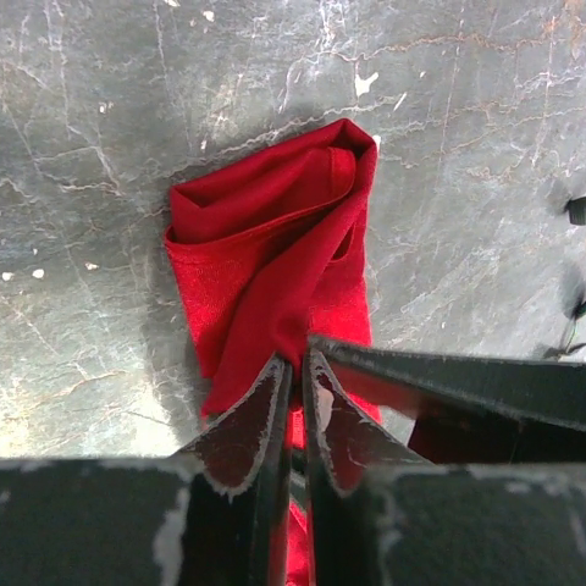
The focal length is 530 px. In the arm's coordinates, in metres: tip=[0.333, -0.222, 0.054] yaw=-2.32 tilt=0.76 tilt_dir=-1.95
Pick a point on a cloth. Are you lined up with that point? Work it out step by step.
Cloth: at (266, 231)
Spot straight below the gripper: (219, 301)
Gap right in the image: about 0.018 m
Gap up in the image: about 0.020 m
Image right, in the arm's axes = (cos(yaw), sin(yaw)) = (cos(-2.32), sin(-2.32)) = (-0.681, -0.732)
Image up, in the arm's axes = (-sin(yaw), cos(yaw)) = (0.732, -0.681)
Move = gap right * image right + gap up * image up = 0.018 * (-0.681, -0.732) + 0.020 * (0.732, -0.681) = (0.002, -0.027) m
Target = tip + move = (0.333, -0.222) + (0.002, -0.027) = (0.335, -0.249) m
Distance to move = sqrt(0.002^2 + (-0.027)^2) = 0.027 m
Lined up (within 0.02 m)? 0.027 >= 0.02, so no
